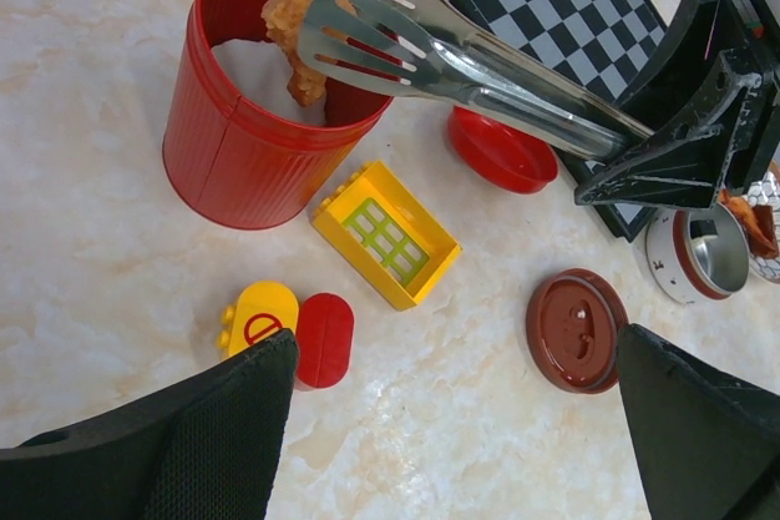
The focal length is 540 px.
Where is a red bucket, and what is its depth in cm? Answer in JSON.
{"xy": [251, 161], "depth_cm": 28.2}
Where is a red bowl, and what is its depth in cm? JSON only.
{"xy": [511, 146], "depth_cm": 52.0}
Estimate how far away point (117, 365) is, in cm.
31.5
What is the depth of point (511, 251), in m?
0.500
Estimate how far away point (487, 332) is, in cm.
46.3
